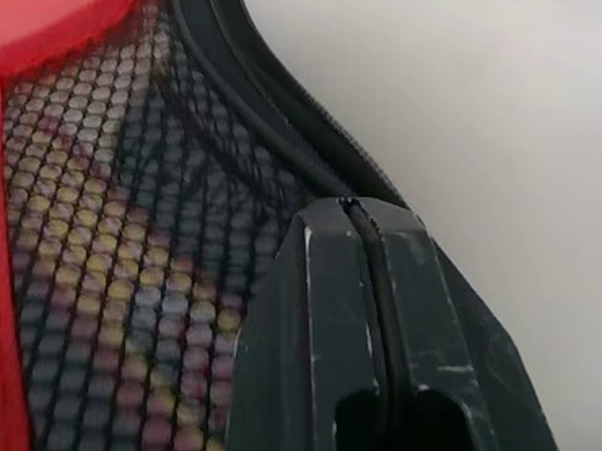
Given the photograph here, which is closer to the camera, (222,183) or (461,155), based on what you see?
(222,183)

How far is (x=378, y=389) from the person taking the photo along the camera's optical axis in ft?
0.203

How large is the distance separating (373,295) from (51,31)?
0.106 meters

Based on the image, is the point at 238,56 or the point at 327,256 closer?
the point at 327,256

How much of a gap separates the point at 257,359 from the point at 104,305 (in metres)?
0.048

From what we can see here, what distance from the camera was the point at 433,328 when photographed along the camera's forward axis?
0.067 metres

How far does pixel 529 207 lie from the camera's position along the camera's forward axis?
0.518 feet

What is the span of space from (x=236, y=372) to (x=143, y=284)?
46 millimetres

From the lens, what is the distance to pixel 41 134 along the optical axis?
12.5 centimetres

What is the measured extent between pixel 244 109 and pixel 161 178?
0.80 inches

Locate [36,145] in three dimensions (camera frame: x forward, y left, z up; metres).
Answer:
(0.124, 0.052, 0.016)

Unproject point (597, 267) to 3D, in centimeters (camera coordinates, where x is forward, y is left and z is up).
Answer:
(15.0, -6.8, -1.0)

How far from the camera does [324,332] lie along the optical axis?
0.065 metres

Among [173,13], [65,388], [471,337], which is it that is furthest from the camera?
[173,13]

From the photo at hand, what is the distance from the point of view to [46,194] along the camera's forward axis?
4.66 inches

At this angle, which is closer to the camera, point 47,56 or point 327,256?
point 327,256

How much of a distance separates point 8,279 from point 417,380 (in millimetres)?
76

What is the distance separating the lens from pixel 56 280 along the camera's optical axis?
110mm

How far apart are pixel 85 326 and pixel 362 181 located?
0.052 m

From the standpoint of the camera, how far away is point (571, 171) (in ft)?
0.534

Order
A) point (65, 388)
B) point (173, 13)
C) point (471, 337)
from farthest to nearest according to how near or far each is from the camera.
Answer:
point (173, 13), point (65, 388), point (471, 337)

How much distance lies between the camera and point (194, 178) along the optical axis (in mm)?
120

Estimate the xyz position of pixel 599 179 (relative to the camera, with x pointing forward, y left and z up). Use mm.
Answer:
(161, -75, 12)
